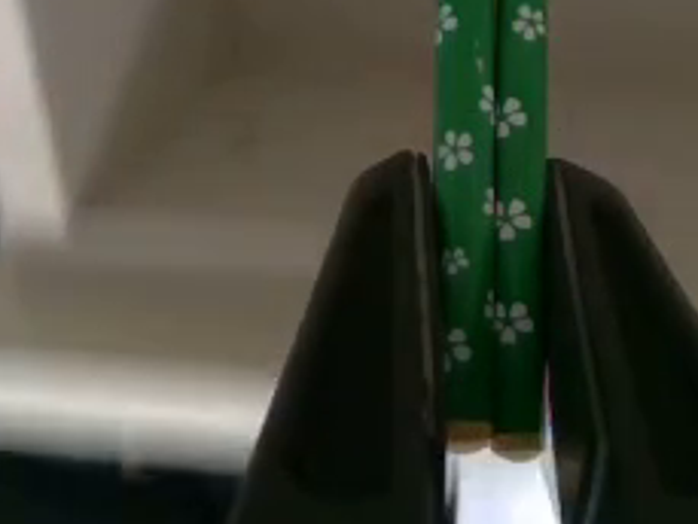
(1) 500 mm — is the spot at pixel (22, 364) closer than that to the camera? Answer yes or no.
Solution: yes
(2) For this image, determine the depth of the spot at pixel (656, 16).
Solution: approx. 339 mm
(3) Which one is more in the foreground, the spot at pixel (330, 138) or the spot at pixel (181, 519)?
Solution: the spot at pixel (330, 138)
